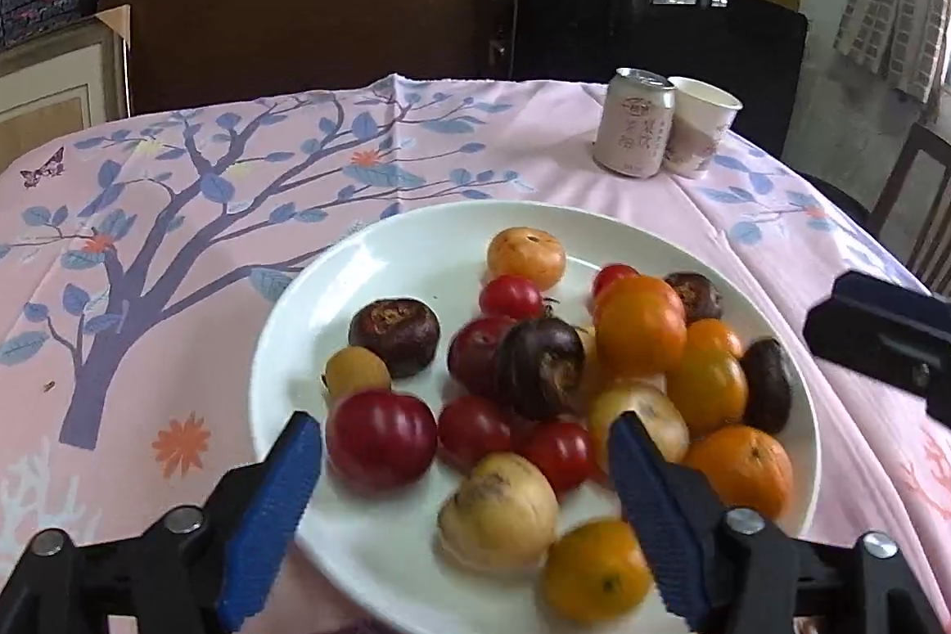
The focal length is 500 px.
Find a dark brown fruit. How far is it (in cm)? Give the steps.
Position in the image: (399, 329)
Endpoints: (365, 307), (432, 358)
Apparent size = √((432 - 365)² + (358 - 307)²) = 84 px
True size ≈ 3.9 cm
Depth = focal length · true size / apparent size = 500 · 3.9 / 84 = 23.2 cm
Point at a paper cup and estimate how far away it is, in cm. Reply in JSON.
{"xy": [705, 111], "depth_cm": 39.4}
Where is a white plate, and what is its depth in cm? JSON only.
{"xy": [372, 547], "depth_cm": 16.0}
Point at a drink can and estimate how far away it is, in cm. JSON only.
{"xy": [641, 101], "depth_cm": 38.7}
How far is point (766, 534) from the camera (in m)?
0.066
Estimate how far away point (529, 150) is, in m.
0.446
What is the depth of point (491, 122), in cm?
48.5
